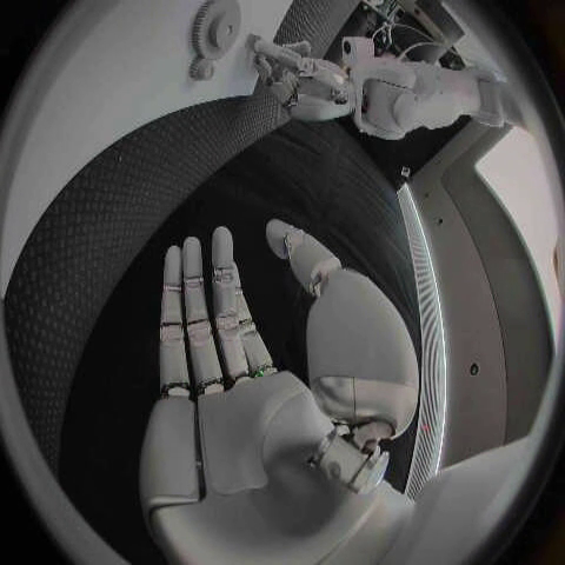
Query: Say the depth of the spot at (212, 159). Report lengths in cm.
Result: 25.4 cm
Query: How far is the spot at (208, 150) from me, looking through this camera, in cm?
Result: 22.4 cm
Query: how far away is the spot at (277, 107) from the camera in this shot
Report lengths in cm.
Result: 35.8 cm
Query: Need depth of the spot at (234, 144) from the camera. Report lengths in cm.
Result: 29.5 cm
